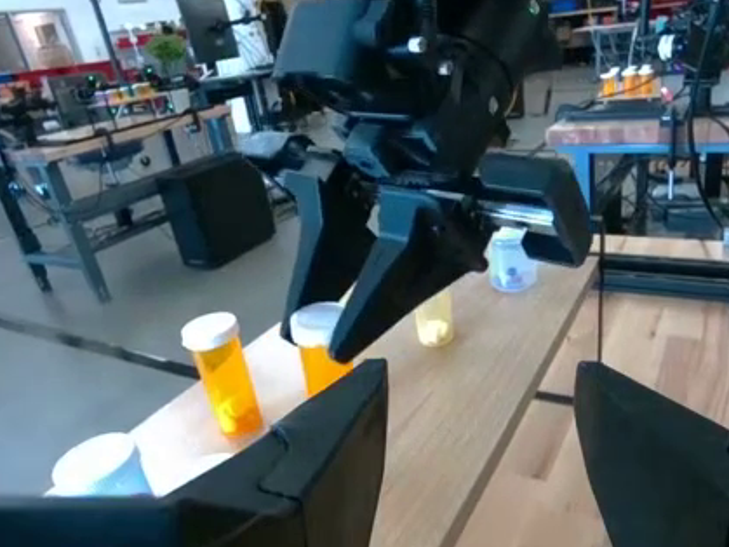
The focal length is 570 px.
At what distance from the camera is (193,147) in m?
4.144

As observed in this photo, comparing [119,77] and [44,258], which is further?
[119,77]

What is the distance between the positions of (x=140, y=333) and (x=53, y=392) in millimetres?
485

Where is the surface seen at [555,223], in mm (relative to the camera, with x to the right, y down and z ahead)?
(87, -23, 247)

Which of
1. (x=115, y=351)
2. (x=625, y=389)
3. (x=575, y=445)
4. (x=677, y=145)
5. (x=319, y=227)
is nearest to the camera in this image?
(x=625, y=389)

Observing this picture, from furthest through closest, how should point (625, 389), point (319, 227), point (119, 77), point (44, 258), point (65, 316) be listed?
point (119, 77), point (44, 258), point (65, 316), point (319, 227), point (625, 389)

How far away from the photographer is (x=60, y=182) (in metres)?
3.221

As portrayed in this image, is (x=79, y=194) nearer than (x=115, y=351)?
No

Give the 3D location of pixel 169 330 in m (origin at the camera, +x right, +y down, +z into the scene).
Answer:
(-0.929, 0.277, 2.867)

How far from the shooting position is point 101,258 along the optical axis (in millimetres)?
4062

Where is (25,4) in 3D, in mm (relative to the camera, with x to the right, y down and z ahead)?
(-2345, -1877, 4321)

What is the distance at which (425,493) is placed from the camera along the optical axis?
24.4cm

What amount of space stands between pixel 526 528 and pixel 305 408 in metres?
0.369

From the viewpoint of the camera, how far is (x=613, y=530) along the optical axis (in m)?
0.084

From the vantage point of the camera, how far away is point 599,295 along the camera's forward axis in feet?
2.203

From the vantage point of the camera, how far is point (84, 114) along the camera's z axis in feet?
11.950

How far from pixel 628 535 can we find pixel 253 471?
0.056 metres

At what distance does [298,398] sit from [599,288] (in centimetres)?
48.9

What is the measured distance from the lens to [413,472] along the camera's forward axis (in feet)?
0.844

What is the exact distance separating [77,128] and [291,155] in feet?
12.172

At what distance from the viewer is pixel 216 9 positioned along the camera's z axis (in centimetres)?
415.5

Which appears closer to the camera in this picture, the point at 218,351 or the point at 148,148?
the point at 218,351

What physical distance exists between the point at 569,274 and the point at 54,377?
270.9 centimetres
